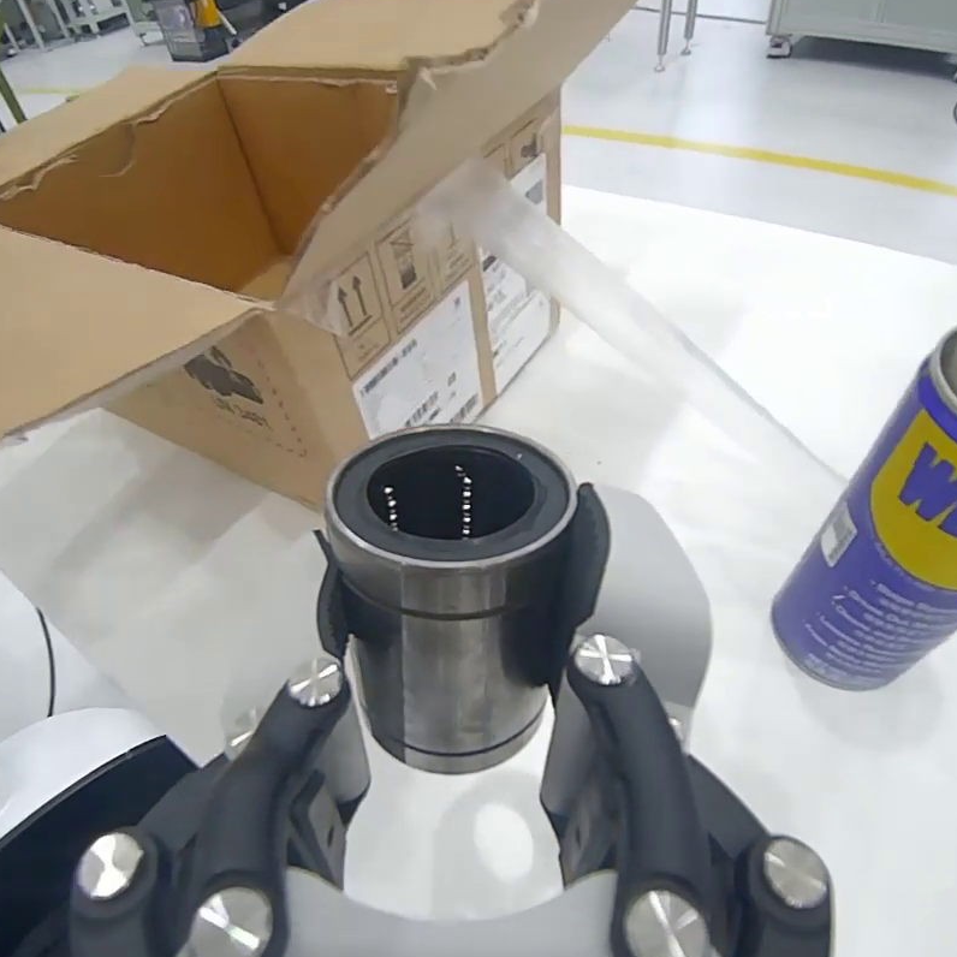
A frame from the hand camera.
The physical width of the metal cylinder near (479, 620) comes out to 38 mm.
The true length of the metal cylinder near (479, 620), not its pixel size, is 76 mm.
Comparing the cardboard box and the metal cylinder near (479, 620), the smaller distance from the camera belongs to the metal cylinder.
